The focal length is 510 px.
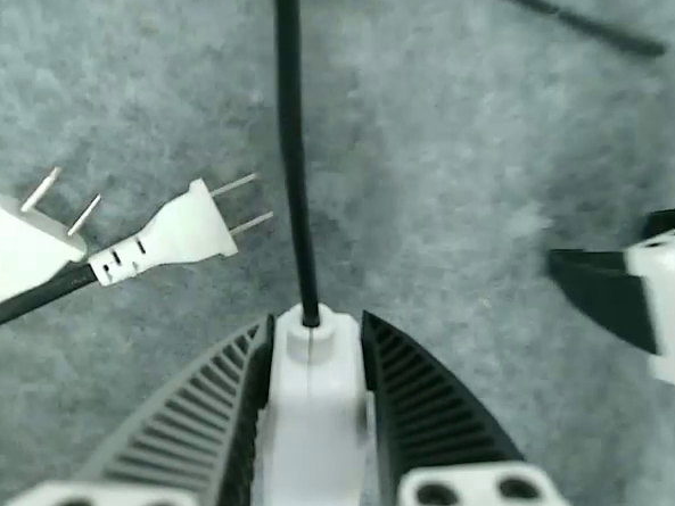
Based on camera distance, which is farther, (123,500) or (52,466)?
(52,466)

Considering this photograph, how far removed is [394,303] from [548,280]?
0.068 meters

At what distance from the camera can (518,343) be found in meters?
0.197

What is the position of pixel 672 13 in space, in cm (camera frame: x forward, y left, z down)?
(23.7, -15.6, -11.2)

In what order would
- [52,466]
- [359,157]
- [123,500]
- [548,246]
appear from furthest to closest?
[548,246]
[359,157]
[52,466]
[123,500]

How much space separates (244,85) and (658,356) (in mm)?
148

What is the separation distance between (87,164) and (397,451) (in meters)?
0.120

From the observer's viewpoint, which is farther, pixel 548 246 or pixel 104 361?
pixel 548 246

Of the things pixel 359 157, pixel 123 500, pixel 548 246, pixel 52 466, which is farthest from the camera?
pixel 548 246

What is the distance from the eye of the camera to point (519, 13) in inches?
8.13

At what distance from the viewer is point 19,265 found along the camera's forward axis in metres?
0.139

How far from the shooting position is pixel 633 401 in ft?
0.704

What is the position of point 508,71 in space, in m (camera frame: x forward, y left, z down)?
(0.203, -0.067, -0.072)

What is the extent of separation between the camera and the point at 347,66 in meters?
0.180

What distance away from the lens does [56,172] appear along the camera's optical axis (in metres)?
0.146

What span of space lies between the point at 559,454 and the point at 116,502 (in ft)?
0.593

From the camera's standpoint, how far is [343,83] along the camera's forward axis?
0.179 m

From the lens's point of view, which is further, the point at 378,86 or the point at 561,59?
the point at 561,59

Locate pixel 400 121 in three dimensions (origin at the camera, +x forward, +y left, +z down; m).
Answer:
(0.185, -0.023, -0.048)

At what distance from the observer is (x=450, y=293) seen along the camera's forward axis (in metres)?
0.188

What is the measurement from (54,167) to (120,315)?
0.150ft

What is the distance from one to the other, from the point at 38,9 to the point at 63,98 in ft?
0.087

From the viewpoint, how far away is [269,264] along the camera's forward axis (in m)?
0.166
